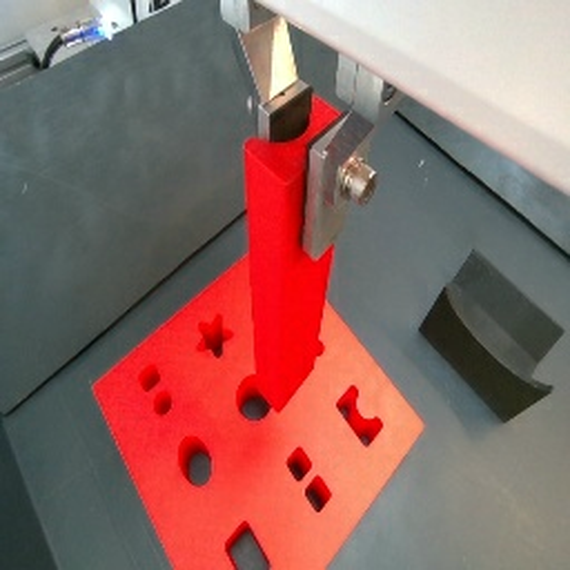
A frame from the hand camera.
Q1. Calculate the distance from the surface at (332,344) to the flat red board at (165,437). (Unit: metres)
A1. Roughly 0.176 m.

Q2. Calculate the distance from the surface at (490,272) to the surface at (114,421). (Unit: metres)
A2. Roughly 0.444 m.

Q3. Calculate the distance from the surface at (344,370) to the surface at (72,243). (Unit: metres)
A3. Roughly 0.296 m.

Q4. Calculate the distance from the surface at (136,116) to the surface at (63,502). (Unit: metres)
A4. Roughly 0.298 m.

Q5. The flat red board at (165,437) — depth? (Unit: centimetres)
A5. Roughly 31.8 cm.

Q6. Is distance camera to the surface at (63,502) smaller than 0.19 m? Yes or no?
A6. No.

